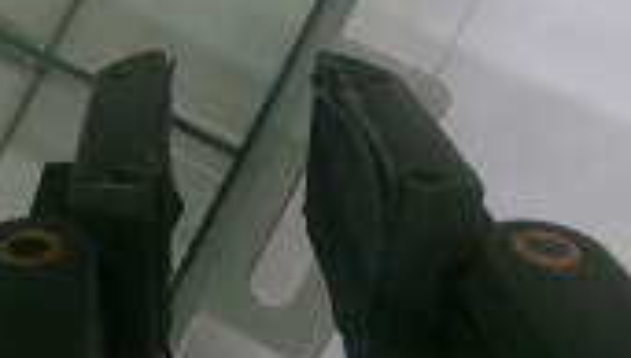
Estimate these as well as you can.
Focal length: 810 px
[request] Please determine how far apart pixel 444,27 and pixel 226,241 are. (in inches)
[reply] 2.5 inches
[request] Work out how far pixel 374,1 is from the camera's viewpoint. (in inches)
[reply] 5.8 inches
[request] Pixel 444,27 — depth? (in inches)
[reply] 5.7 inches
